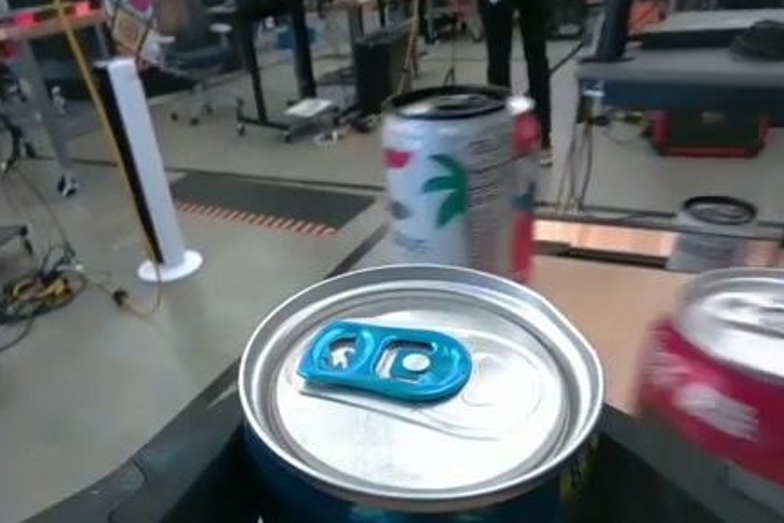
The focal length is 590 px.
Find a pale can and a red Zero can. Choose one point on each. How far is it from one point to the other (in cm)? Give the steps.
Pale can: at (447, 142), depth ≈ 23.4 cm
Red Zero can: at (781, 344), depth ≈ 14.4 cm
Gap in the image plane ≈ 10.2 cm
Depth gap = 23.4 − 14.4 = 9.0 cm
Distance = √(gap in the image plane² + depth gap²) = √(10.2² + 9.0²) = 13.6 cm
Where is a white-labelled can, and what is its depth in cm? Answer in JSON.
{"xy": [708, 249], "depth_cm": 43.9}
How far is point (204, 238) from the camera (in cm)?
296.6
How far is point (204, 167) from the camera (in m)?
3.899
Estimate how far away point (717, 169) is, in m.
3.048
